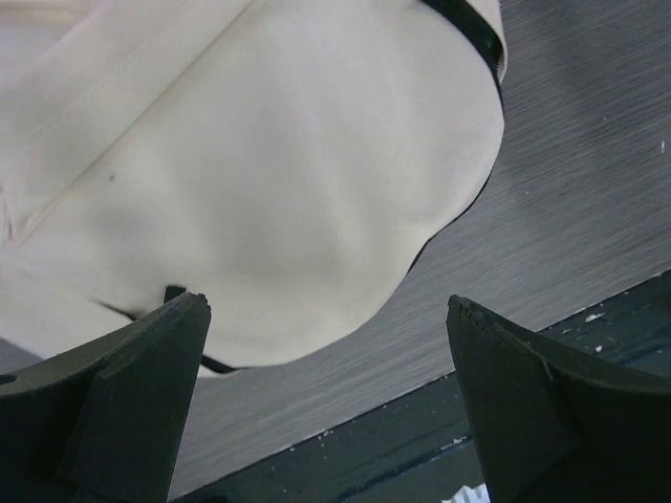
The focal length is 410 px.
Prompt: Is point <408, 103> more in the foreground than point <634, 93>?
[A] No
[B] Yes
Response: B

Prompt: Give me the difference in range between point <46, 283> and point <29, 399>, the first being farther.
[A] 3 in
[B] 6 in
Response: B

Prompt: Can you tell me which is farther away, point <271, 119> or point <275, 412>?
[A] point <271, 119>
[B] point <275, 412>
Response: B

Prompt: How far is point <291, 487> from where the picture was taken?
[A] 12 in
[B] 18 in
Response: A

Prompt: Estimate, in the real 3D scene, the distance from point <29, 399> to point <408, 103>.
[A] 8 in
[B] 15 in
Response: A

